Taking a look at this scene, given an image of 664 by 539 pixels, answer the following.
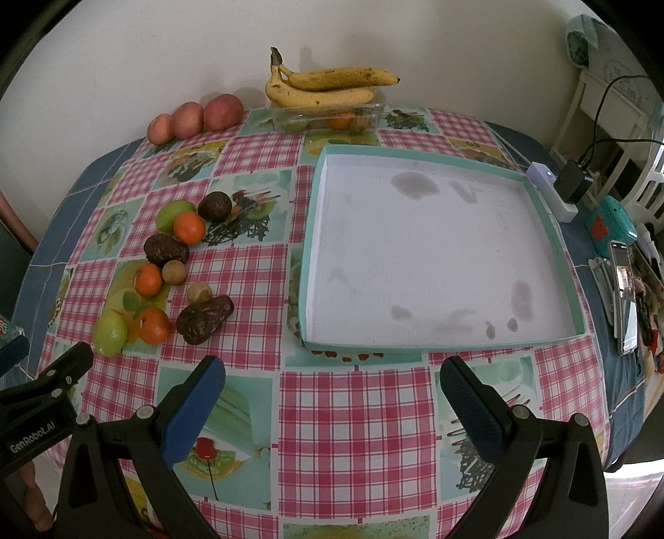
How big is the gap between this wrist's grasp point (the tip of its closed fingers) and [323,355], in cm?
7.5

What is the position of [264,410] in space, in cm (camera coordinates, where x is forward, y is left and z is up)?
(17.9, 5.2, -9.9)

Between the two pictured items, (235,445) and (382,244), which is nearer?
(235,445)

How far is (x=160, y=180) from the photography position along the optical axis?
1.052 ft

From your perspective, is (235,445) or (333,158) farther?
(333,158)

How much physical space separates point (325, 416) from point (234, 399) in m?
0.075

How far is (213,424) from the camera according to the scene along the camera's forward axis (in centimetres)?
17.0

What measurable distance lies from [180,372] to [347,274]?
178 millimetres

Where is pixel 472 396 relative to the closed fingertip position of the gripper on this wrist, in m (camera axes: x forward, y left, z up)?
(-0.055, -0.050, -0.004)

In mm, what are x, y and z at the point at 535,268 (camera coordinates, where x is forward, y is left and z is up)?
(226, -240, 19)

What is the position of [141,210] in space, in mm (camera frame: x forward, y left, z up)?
(296, 287, 114)

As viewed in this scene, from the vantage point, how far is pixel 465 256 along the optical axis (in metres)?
0.234

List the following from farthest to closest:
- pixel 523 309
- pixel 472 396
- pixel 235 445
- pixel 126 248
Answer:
pixel 126 248 → pixel 523 309 → pixel 235 445 → pixel 472 396

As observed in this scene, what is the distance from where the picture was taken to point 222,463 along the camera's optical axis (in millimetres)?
154

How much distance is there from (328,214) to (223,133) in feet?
1.023

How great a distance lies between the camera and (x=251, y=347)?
203 millimetres

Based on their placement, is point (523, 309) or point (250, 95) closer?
point (523, 309)

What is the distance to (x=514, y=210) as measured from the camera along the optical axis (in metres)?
0.263

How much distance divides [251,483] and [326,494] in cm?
5.8

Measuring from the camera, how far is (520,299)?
211 mm

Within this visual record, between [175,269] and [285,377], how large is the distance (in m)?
0.152

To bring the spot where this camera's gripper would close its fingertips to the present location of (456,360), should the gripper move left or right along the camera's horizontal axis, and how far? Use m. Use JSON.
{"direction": "right", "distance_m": 0.052}

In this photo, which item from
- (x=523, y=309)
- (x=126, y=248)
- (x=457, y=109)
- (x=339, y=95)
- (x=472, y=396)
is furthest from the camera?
(x=457, y=109)

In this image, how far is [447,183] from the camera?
0.923 feet

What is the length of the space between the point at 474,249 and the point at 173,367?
32.2 centimetres

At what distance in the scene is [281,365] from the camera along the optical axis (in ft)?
0.646

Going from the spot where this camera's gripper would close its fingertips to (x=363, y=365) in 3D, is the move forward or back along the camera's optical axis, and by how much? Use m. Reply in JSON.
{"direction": "forward", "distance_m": 0.067}
